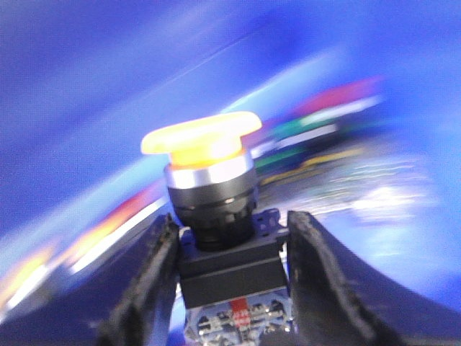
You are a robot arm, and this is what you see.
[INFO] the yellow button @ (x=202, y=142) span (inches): 1
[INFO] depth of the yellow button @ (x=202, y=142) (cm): 10
